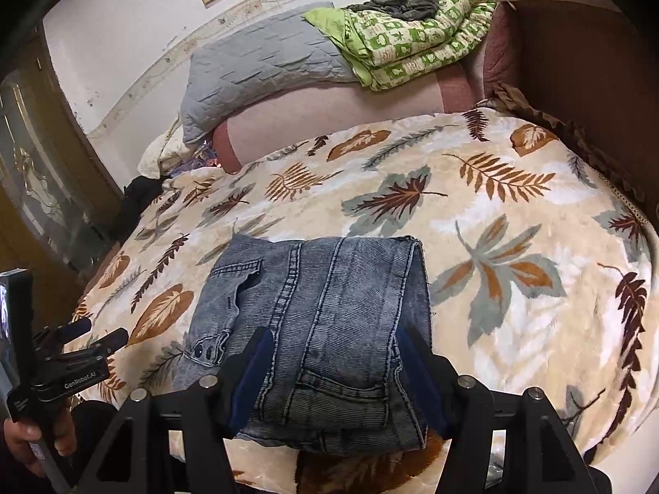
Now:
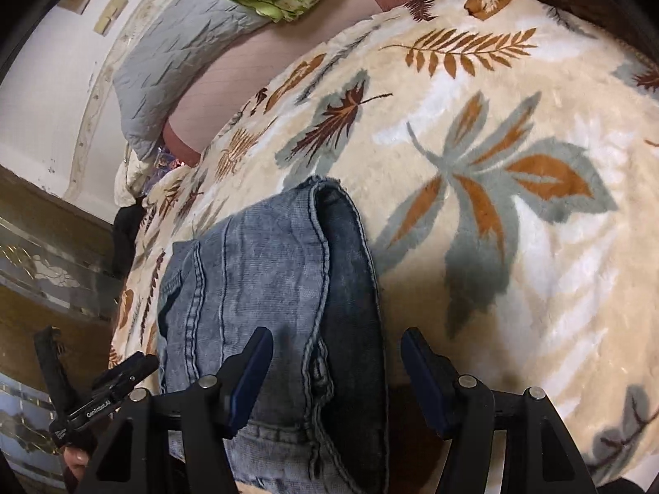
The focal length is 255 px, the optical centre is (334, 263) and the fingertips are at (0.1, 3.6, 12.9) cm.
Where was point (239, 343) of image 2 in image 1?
[333, 325]
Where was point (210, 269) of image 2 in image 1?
[307, 268]
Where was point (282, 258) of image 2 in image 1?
[373, 279]
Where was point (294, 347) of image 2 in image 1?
[379, 334]
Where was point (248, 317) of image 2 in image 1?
[349, 309]
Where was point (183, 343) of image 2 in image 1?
[269, 316]
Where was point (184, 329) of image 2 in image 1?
[274, 305]
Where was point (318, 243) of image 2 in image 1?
[402, 277]
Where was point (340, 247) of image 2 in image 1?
[409, 283]
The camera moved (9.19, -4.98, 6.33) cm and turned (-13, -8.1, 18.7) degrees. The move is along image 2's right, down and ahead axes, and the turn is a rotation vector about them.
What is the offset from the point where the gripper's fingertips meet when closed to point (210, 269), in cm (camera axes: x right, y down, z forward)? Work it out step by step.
Same point in image 1: (307, 268)
Lens distortion: too large to triangulate
Depth ~ 16.5 cm
Right of the camera ~ -8.8 cm
Down from the camera ~ 0.4 cm
From the fingertips = (right, down, depth) - fingertips = (-8.8, 0.4, 16.5) - (0.1, 3.6, 12.9) = (-8.9, -3.2, 3.6) cm
If I closed now, would that point be between the fingertips? no
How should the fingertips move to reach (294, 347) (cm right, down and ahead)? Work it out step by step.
Same point in image 1: (379, 334)
Lens distortion: small
Without the rotation = (379, 334) rotated by (13, 8.1, -18.7) degrees = (427, 253)
Shift in x = 427 - 294 = 133 px
Pixels from centre = 427 - 334 = 93 px
Depth = (focal length * move right - pixels from centre * move ahead) / shift = (255 * 9.19 - 93 * 6.33) / 133 = (2343.45 - 588.69) / 133 = 1754.76 / 133 = 13.2 cm
Right of the camera ~ -2.2 cm
Down from the camera ~ 4.5 cm
From the fingertips = (right, down, depth) - fingertips = (-2.2, 4.5, 13.2) - (0.1, 3.6, 12.9) = (-2.3, 0.9, 0.3) cm
If I closed now, would that point be between the fingertips? maybe
